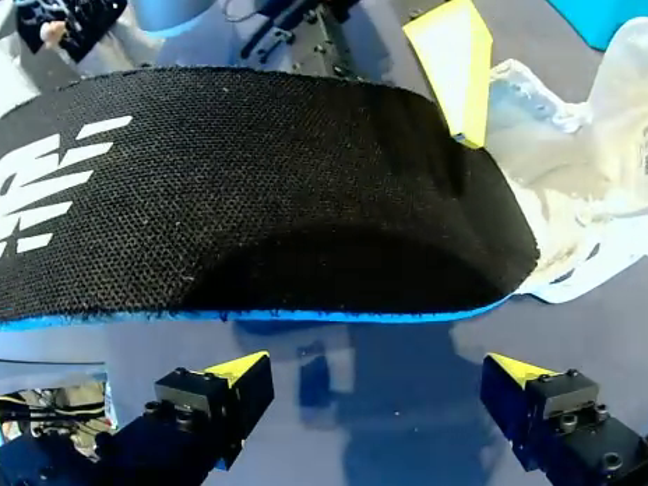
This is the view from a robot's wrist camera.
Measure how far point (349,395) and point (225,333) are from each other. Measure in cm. It comes to 11 centimeters.
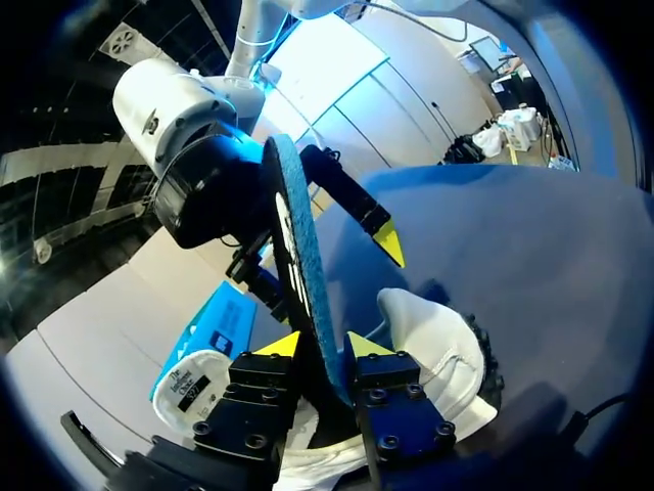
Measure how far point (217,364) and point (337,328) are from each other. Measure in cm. It comes to 20 centimeters.
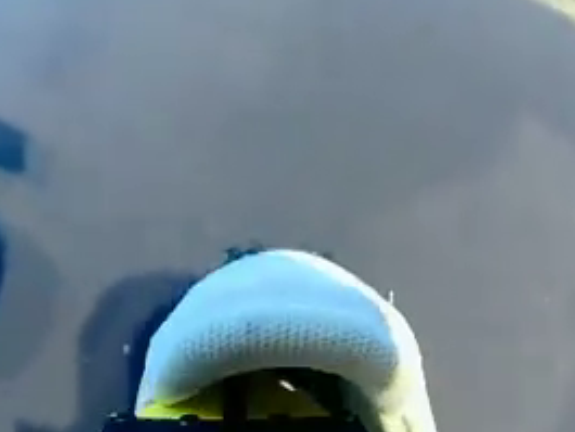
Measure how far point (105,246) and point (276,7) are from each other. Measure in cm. It comes to 16 centimeters.
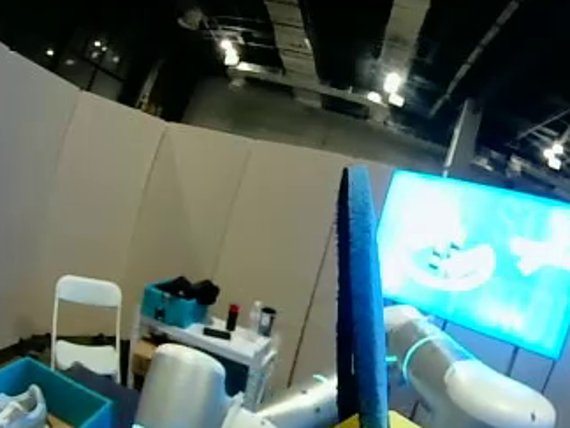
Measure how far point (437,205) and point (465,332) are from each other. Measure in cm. It comes to 87 centimeters.
